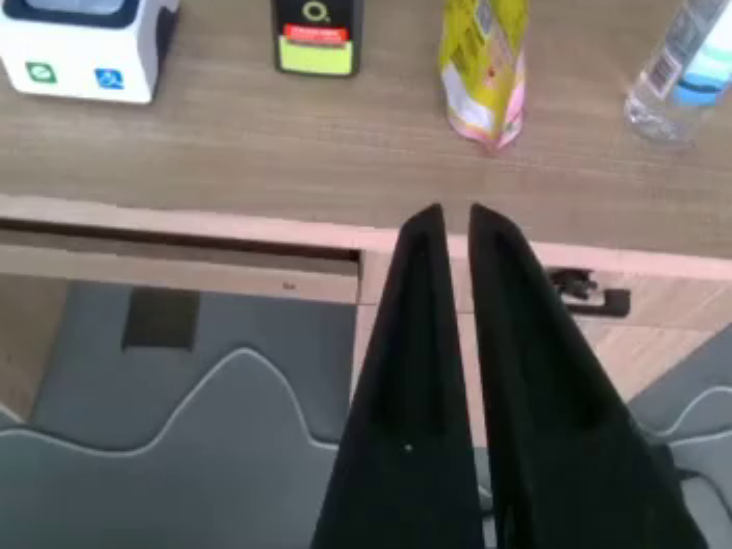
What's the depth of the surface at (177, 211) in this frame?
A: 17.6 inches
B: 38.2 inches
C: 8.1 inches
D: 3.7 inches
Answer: A
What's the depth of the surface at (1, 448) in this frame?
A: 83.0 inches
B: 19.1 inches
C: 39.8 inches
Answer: C
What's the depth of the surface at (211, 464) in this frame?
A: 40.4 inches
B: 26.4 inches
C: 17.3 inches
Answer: A
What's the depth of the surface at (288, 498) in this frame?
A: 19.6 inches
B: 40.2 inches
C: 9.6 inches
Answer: B
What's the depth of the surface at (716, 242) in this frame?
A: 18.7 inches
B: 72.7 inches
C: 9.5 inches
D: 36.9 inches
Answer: A
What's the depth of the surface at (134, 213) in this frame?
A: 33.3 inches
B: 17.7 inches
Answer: B
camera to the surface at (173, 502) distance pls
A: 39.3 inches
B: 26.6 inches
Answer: A
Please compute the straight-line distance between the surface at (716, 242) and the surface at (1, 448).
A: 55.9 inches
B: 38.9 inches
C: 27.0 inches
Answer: B
